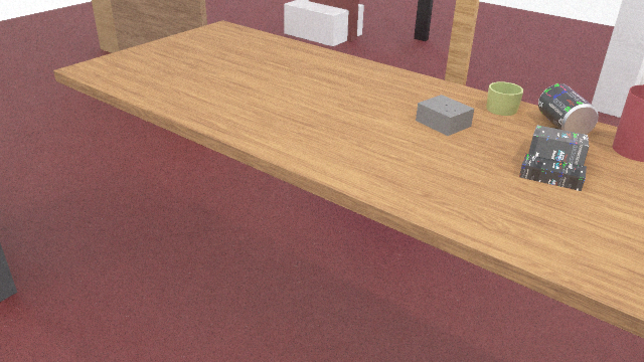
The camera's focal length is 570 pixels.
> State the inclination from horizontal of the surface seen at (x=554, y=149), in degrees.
approx. 76 degrees
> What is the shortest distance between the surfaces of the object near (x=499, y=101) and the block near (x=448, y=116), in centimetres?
approx. 8.7cm
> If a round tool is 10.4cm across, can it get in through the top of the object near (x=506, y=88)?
nope
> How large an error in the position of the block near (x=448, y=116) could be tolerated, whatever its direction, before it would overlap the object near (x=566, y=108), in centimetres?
approx. 15.3cm
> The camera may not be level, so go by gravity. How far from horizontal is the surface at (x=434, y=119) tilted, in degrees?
approx. 90 degrees
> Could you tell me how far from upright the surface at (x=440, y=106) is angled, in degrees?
approx. 89 degrees
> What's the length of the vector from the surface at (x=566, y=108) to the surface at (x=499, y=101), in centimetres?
approx. 13.8cm
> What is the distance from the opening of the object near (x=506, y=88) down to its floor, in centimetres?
approx. 4.3cm
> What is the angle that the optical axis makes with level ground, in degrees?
approx. 32 degrees
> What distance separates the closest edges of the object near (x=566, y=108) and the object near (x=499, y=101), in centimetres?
approx. 3.5cm
